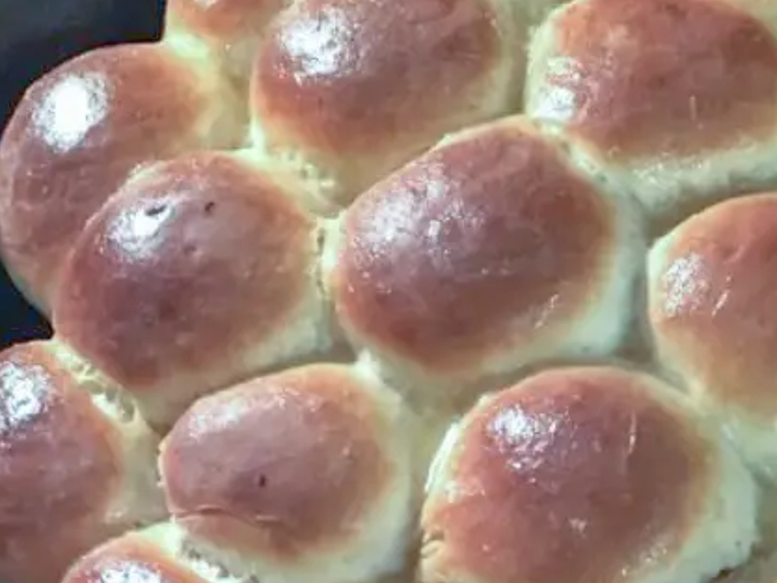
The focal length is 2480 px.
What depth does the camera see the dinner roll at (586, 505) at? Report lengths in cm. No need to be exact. Estimated at 52 centimeters.
